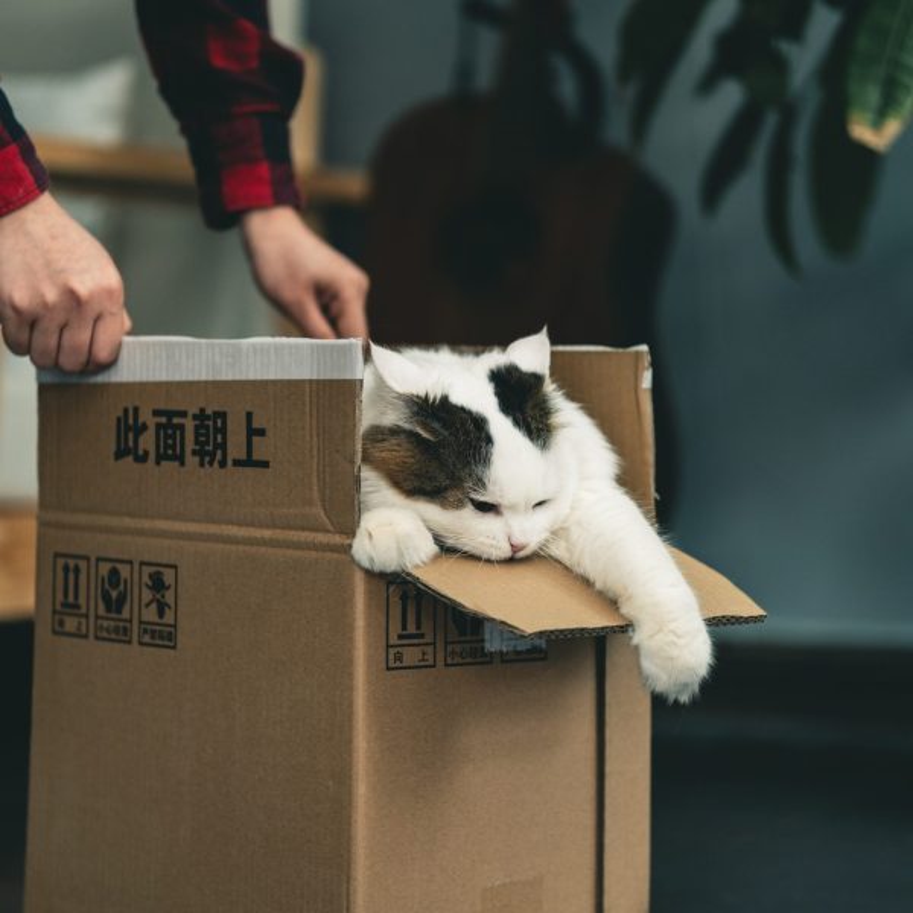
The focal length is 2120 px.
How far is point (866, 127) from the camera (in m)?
1.910
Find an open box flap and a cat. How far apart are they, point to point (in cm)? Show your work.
Open box flap: at (565, 594), depth: about 142.6 cm
Cat: at (516, 492), depth: about 147.9 cm
Difference in the image plane: about 7.4 cm
Depth difference = 147.9 - 142.6 = 5.3 cm
Straight-line distance = sqrt(difference in the image plane^2 + depth difference^2) = sqrt(7.4^2 + 5.3^2) = 9.1 cm
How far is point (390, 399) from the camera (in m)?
1.516
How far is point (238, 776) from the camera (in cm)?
144.7
